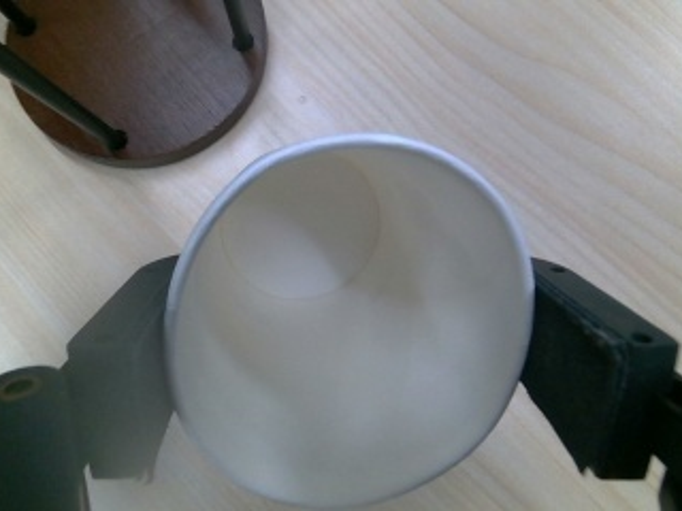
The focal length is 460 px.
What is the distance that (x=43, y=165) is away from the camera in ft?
0.60

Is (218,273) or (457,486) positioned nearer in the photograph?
(218,273)

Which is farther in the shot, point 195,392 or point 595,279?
point 595,279

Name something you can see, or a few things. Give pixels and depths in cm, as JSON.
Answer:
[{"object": "white paper cup", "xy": [348, 320], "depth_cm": 13.9}]

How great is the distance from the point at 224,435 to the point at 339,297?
0.244 feet

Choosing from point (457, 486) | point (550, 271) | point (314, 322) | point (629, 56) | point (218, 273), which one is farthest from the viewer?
point (629, 56)

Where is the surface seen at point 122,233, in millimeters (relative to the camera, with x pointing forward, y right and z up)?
(183, -89, 9)

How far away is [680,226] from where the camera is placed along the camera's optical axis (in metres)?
0.19

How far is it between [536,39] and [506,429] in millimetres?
160

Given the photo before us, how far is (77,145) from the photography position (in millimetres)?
176

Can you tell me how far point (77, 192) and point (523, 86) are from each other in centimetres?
19.0

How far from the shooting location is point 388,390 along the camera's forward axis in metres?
0.11

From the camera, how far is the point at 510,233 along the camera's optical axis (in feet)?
0.27

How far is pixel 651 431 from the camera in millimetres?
71

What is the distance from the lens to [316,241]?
0.480 ft

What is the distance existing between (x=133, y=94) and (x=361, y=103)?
3.64 inches

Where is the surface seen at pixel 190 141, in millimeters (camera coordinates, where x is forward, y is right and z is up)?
(178, -59, 45)

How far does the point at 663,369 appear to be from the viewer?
0.07 meters
